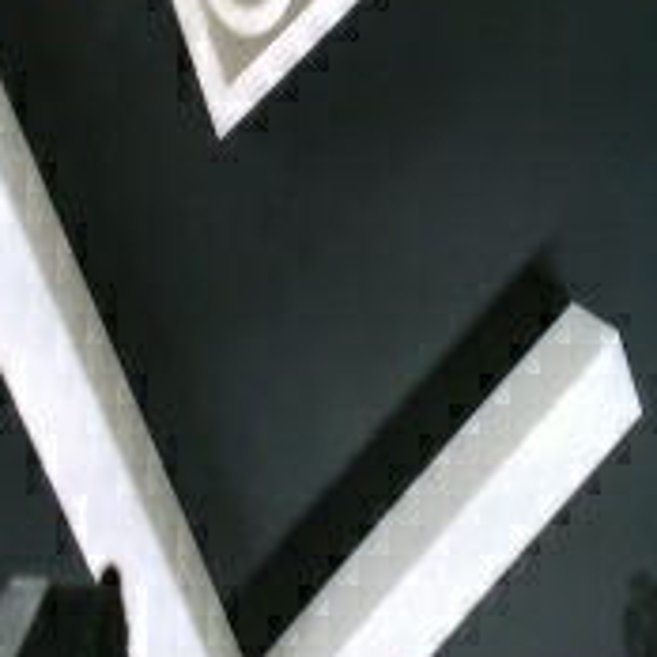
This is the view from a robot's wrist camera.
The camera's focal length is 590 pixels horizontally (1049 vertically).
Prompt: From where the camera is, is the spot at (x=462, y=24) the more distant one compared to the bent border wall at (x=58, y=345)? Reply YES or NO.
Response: YES

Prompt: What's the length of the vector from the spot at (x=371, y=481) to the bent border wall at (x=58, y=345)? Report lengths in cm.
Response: Straight line: 11.5 centimeters.

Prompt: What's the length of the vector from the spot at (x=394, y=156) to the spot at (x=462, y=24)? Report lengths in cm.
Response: It's about 3.6 centimeters.

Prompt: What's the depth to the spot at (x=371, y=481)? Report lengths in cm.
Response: 23.3 centimeters or so.

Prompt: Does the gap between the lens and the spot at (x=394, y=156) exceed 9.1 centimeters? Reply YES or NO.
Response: YES

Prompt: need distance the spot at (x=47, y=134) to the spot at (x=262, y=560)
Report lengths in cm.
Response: Somewhere around 11.5 centimeters.

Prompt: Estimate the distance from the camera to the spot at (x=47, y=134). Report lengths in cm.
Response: I'd estimate 20.2 centimeters.

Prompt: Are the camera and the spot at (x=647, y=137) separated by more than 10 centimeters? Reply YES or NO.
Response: YES

